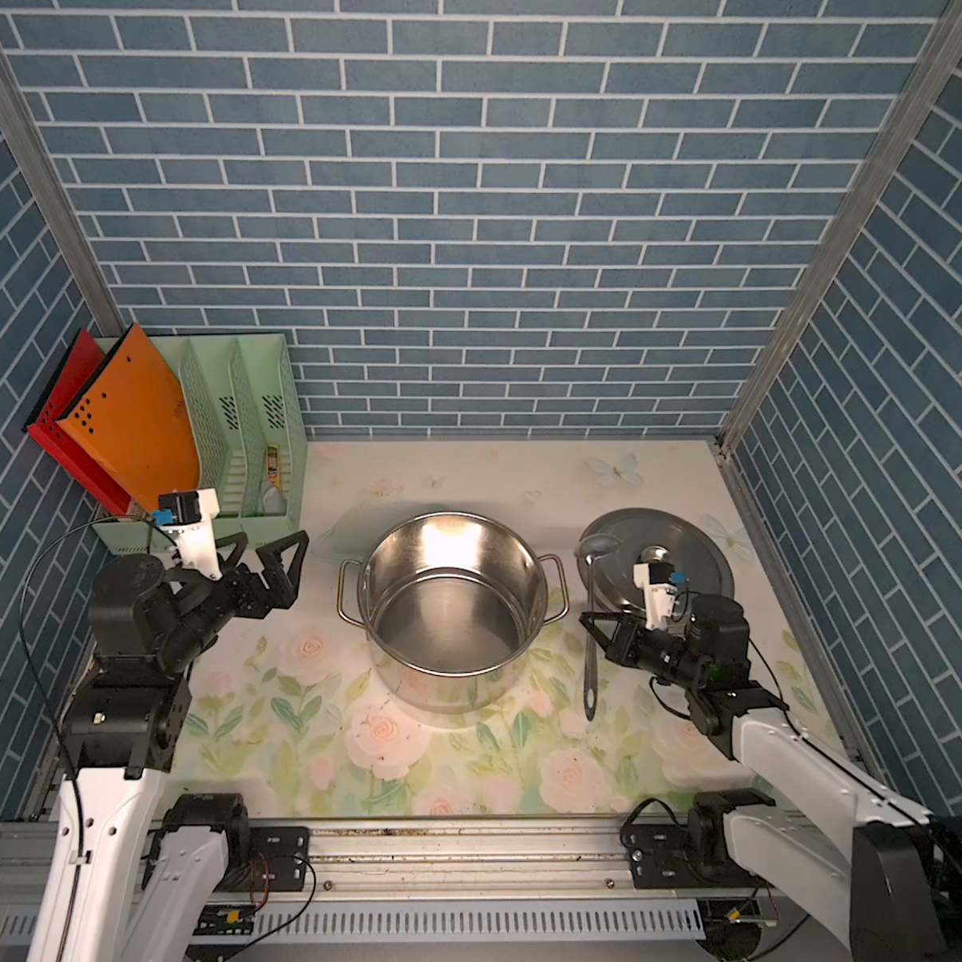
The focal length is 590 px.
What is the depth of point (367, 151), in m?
0.83
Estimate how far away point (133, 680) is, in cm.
50.5
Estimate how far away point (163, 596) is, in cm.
49.8
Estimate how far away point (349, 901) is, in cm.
72.5
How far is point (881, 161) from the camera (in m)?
0.83
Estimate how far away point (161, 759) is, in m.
0.48
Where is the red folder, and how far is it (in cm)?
(85, 355), 91.7 cm
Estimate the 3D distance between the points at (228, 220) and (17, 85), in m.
0.29
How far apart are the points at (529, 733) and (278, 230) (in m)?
0.85
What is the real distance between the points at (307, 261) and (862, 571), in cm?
99.4
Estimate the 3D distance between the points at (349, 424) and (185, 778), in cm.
70.6
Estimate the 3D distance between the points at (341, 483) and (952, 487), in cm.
92.9
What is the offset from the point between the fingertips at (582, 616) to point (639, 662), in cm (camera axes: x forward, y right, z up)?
-9.1, 5.0, -4.0
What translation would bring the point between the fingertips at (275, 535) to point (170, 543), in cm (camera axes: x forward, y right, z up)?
-11.8, -7.0, 0.1
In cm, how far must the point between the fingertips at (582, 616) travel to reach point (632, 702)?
16.1
